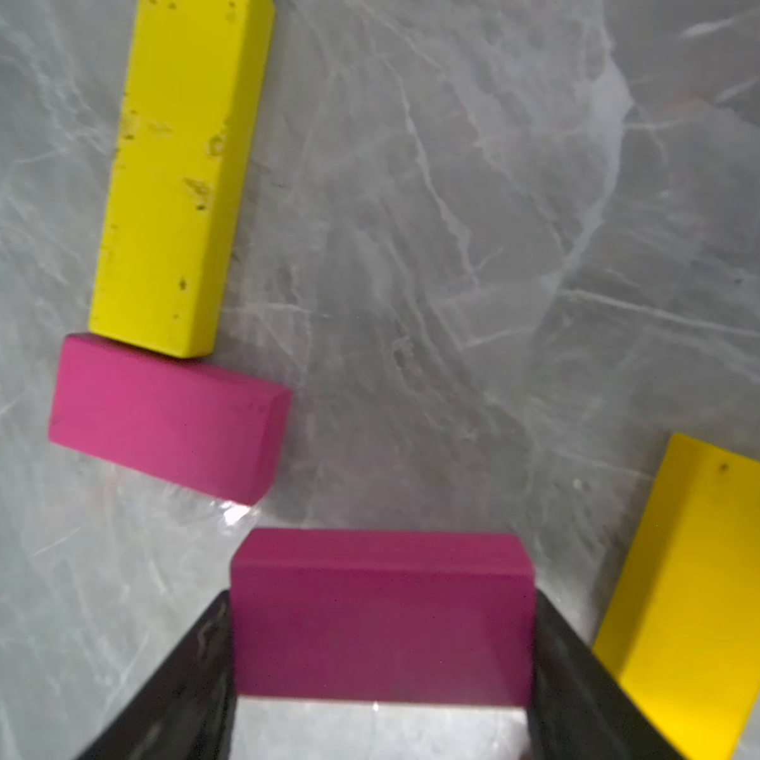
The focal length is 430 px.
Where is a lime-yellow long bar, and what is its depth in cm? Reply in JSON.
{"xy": [176, 178], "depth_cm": 10.6}
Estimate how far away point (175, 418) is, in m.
0.110
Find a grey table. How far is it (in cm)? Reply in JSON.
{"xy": [497, 263], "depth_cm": 11.1}
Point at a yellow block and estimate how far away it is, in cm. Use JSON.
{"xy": [715, 593], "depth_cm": 9.7}
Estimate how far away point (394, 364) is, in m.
0.116
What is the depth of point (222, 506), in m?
0.126
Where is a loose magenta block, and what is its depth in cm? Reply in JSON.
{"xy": [168, 417], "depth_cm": 11.0}
